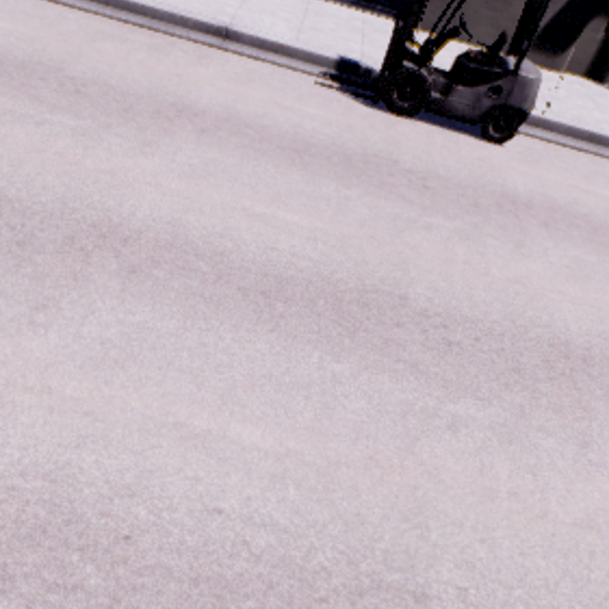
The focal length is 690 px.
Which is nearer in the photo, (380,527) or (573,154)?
(380,527)

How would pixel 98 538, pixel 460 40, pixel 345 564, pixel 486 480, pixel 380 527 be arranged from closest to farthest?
pixel 98 538
pixel 345 564
pixel 380 527
pixel 486 480
pixel 460 40

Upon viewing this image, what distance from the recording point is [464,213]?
991 cm

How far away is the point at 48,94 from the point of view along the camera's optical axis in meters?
9.60

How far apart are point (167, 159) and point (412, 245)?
10.6ft

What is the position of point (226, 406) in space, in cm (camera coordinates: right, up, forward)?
(-64, -85, 553)

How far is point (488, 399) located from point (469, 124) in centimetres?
783

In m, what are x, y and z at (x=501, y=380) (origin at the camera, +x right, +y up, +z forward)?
(1.91, -0.78, 6.85)

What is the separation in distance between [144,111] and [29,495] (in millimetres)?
6794

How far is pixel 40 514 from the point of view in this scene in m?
4.24

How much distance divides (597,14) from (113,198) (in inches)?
512

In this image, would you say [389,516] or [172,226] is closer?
[389,516]

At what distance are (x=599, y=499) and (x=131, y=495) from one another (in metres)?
3.88

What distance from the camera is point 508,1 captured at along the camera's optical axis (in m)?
16.4

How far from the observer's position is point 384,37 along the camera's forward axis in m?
15.5

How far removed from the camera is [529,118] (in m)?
13.7

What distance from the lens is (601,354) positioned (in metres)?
7.76

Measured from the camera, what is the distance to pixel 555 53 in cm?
1667

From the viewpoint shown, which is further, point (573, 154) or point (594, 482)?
point (573, 154)

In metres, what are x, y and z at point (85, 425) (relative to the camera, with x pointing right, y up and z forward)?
(-1.63, -0.91, 4.97)

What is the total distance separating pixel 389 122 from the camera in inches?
478

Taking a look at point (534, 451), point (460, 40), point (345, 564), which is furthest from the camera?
point (460, 40)

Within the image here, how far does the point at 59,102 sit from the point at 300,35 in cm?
599
